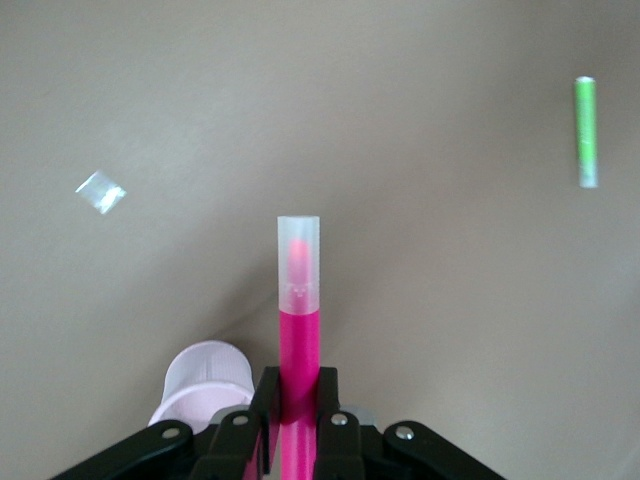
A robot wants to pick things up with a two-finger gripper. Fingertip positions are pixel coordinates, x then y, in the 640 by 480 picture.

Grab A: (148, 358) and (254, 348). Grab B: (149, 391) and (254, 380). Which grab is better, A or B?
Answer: B

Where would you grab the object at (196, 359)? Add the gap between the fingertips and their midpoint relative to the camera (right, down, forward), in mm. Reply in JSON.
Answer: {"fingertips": [[148, 385], [255, 380]], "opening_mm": 84, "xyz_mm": [-97, 113, 315]}

